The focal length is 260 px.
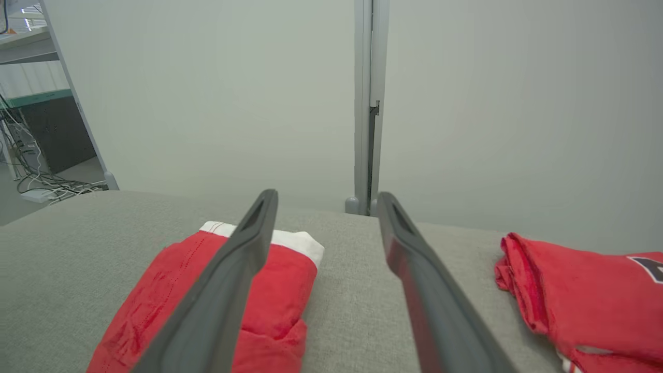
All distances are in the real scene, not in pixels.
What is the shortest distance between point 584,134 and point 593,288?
0.448 meters

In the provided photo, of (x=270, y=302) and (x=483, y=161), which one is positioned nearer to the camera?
(x=270, y=302)

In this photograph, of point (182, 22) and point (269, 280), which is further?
point (182, 22)

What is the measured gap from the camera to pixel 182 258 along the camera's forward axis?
23.6 cm

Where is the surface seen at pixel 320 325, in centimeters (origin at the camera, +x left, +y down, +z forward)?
(0.9, 13.1, 22.8)

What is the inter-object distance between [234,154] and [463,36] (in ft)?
2.146

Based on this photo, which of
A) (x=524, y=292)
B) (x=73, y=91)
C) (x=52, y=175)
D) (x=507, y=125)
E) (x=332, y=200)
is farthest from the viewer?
(x=52, y=175)

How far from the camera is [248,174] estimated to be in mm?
789

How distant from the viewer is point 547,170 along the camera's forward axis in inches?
21.85

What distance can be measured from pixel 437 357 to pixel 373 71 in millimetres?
596

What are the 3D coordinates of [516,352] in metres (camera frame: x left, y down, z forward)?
(-0.156, 0.143, 0.202)

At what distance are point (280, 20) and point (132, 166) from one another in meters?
0.776

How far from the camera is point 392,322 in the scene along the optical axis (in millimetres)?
230

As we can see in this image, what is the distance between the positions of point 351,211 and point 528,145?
17.64 inches

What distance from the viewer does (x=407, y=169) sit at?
645 millimetres

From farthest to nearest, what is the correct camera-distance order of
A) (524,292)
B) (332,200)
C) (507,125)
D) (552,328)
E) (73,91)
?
(73,91) → (332,200) → (507,125) → (524,292) → (552,328)

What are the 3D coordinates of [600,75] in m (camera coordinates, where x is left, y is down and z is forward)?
(-0.520, -0.204, 0.459)

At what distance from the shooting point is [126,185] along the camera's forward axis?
982mm

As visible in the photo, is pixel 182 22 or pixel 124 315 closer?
pixel 124 315

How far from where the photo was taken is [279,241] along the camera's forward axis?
0.770ft

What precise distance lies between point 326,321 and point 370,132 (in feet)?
1.625

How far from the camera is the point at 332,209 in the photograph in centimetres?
75.8

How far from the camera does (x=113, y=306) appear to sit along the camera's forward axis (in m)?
0.253
